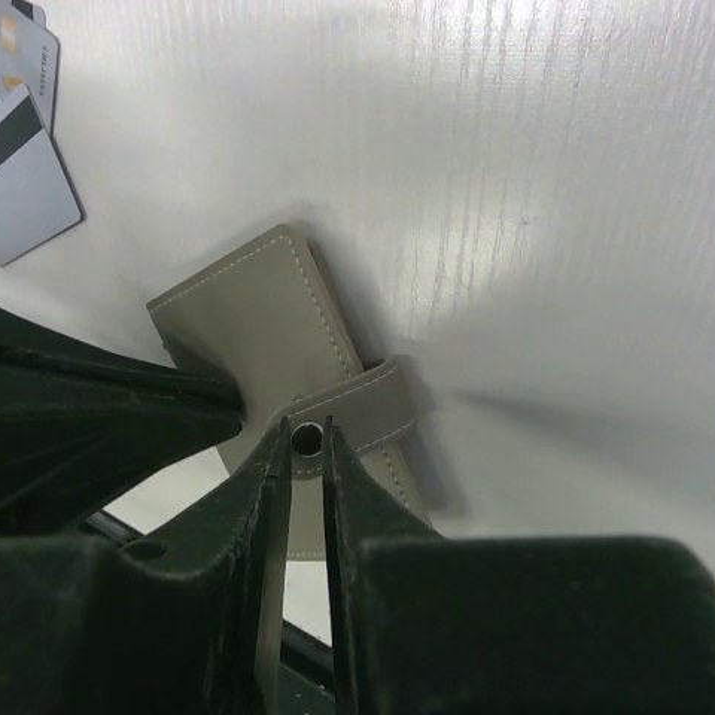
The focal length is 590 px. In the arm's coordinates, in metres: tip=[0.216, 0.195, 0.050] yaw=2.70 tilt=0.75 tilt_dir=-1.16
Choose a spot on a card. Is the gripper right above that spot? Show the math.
Card: at (6, 170)
Going straight down, the gripper lands at: (337, 416)
Error right in the image: about -0.181 m
Error up in the image: about 0.055 m
Image right, in the arm's axes = (cos(yaw), sin(yaw)) = (cos(2.70), sin(2.70)) = (-0.904, 0.427)
Image up, in the arm's axes = (-sin(yaw), cos(yaw)) = (-0.427, -0.904)
Move = error right * image right + error up * image up = -0.181 * (-0.904, 0.427) + 0.055 * (-0.427, -0.904) = (0.140, -0.127) m
Target = tip + move = (0.216, 0.195) + (0.140, -0.127) = (0.356, 0.068) m
Length of the move = sqrt(0.140^2 + (-0.127)^2) = 0.189 m
Lined up (within 0.02 m)? 0.189 >= 0.02, so no
